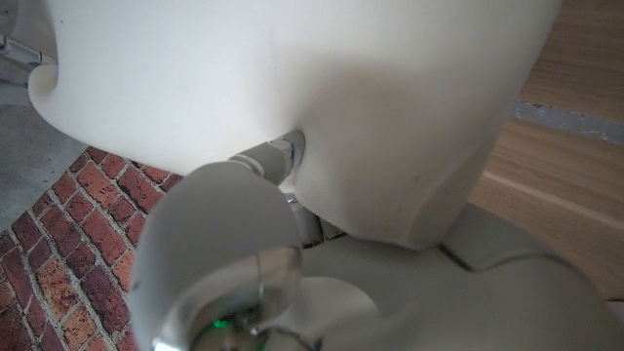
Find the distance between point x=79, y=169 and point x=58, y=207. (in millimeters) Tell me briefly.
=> Measured point to point, point x=79, y=169 and point x=58, y=207 are 116mm apart.
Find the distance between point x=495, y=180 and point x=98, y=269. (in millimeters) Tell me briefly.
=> Measured point to point, point x=495, y=180 and point x=98, y=269 are 822mm apart.
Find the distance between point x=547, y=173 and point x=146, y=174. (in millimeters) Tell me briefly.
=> Measured point to point, point x=547, y=173 and point x=146, y=174 are 824mm apart.
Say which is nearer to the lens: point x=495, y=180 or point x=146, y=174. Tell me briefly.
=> Of the two, point x=495, y=180 and point x=146, y=174, the one nearest the camera is point x=495, y=180.
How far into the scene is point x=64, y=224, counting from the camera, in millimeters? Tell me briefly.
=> Point x=64, y=224 is at a depth of 619mm.
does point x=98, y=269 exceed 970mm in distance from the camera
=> No.
